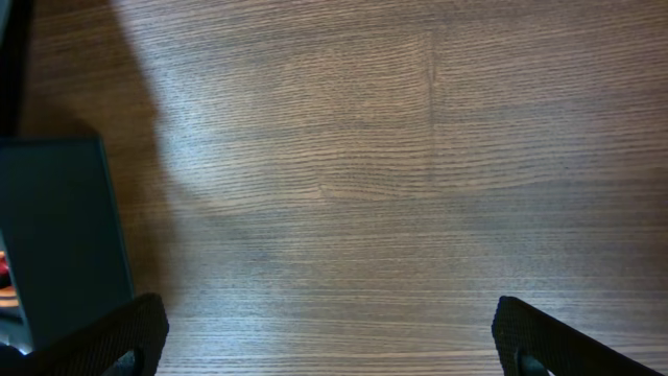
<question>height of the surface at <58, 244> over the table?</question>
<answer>About 0.050m</answer>
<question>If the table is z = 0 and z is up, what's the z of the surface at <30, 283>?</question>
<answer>About 0.071m</answer>
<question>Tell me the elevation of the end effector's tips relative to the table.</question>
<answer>About 0.141m</answer>
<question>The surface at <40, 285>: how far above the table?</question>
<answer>About 0.067m</answer>
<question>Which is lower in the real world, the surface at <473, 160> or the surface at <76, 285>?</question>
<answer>The surface at <473, 160></answer>
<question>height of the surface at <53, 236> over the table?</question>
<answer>About 0.053m</answer>
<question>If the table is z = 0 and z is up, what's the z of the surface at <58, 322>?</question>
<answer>About 0.062m</answer>
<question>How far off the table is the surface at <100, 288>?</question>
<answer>About 0.029m</answer>
